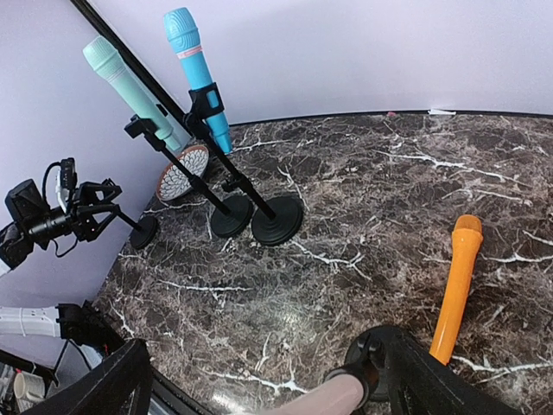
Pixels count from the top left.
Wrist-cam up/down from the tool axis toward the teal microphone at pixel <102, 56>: up
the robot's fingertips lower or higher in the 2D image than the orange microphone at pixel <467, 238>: lower
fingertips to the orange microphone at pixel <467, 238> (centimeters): 38
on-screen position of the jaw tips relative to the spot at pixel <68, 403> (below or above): above
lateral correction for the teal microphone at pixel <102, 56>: left
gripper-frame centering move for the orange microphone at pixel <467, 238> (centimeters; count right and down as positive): [28, 10]
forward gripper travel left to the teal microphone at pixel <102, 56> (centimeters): 33
